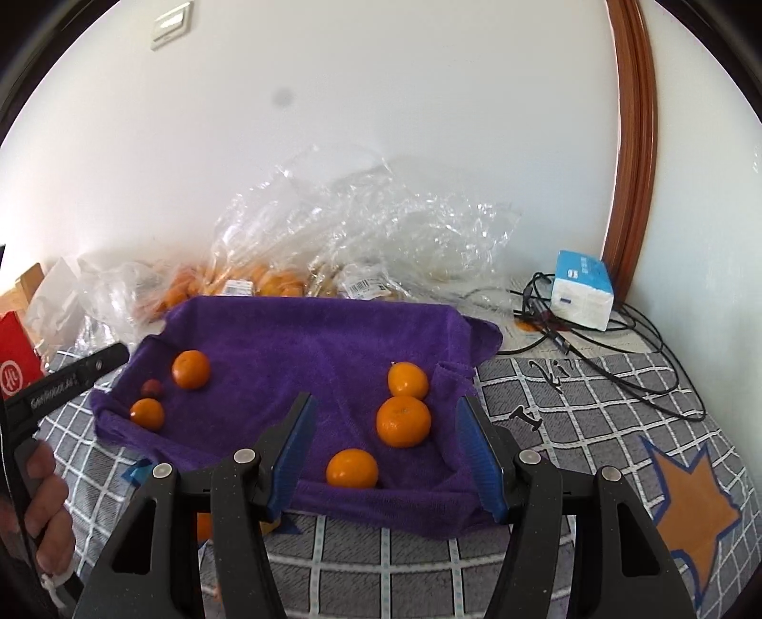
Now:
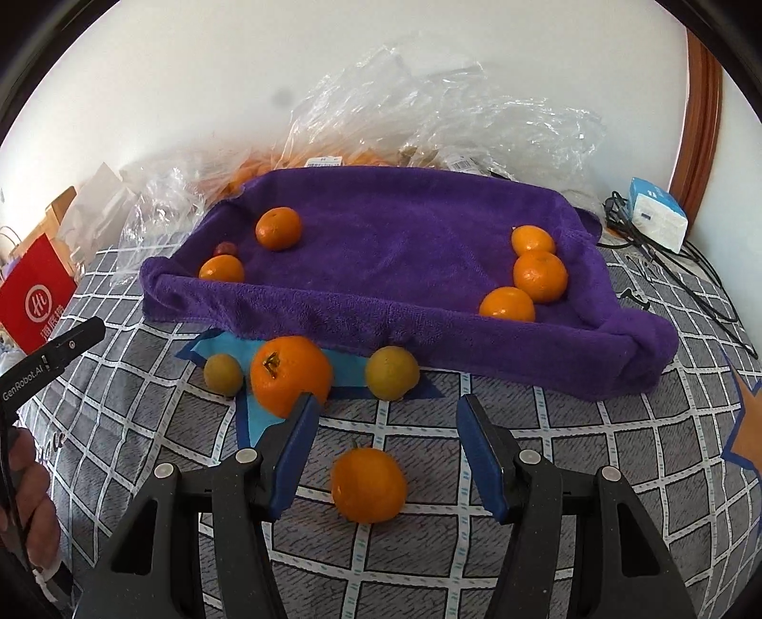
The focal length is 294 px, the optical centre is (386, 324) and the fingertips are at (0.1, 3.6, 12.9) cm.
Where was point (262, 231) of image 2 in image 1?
[176, 373]
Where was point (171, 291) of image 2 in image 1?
[111, 427]
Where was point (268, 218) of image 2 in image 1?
[180, 363]
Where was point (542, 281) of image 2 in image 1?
[399, 431]
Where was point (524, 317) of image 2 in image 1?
[361, 479]
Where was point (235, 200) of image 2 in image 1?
[159, 335]
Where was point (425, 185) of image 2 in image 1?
[321, 316]
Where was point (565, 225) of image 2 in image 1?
[449, 351]
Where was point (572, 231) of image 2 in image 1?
[447, 365]
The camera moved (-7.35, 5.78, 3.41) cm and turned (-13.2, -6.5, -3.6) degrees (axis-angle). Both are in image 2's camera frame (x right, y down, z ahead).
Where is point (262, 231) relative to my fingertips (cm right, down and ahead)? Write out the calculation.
Match in image 1: (176, 373)
Lens distortion: too large to triangulate
Estimated depth ≈ 22.0 cm
Right of the camera ≈ -10.3 cm
Down from the camera ≈ -7.8 cm
Offset = (right, down, depth) - fingertips = (-10.3, -7.8, 22.0) - (0.1, 3.6, 12.9) = (-10.4, -11.4, 9.1) cm
Is that point where the fingertips would close? no
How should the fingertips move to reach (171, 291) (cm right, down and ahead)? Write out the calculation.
Match in image 1: (111, 427)
Lens distortion: too large to triangulate
Estimated depth ≈ 17.0 cm
Right of the camera ≈ -15.5 cm
Down from the camera ≈ -2.4 cm
Offset = (right, down, depth) - fingertips = (-15.5, -2.4, 17.0) - (0.1, 3.6, 12.9) = (-15.6, -6.0, 4.1) cm
Is that point where the fingertips would close? no
